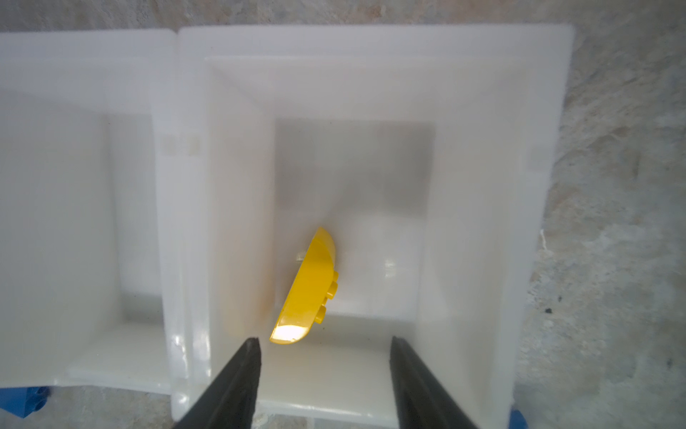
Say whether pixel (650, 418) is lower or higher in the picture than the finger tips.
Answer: lower
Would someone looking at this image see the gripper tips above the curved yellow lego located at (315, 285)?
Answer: no
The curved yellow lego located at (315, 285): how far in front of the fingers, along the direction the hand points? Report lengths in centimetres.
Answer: 4.0
